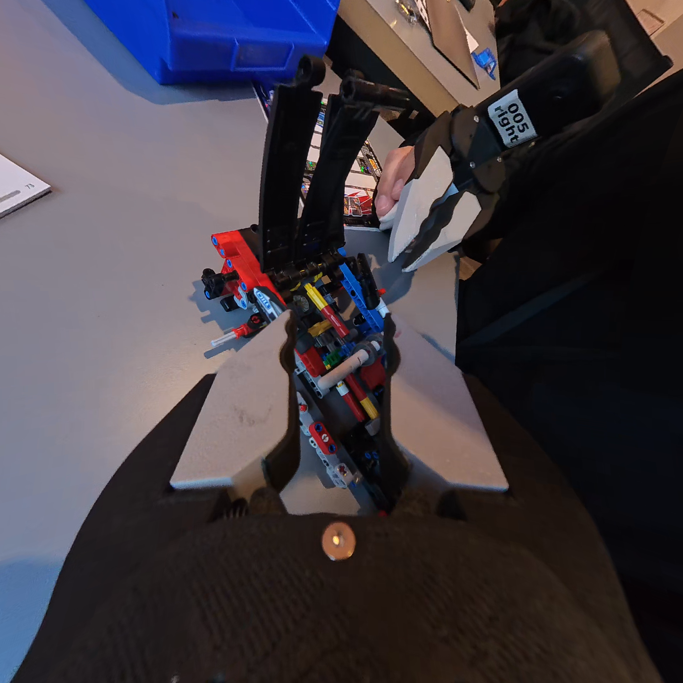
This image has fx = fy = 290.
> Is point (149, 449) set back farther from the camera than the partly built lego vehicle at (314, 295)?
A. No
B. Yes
A. No
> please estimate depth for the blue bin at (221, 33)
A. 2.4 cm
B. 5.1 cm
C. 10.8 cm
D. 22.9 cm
D. 22.9 cm
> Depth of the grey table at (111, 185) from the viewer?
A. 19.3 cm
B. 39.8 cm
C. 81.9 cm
A. 19.3 cm
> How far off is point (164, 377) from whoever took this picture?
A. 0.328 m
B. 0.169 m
B. 0.169 m
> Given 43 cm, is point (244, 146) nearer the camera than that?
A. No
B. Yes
B. Yes
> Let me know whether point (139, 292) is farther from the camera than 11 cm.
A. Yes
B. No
A. Yes
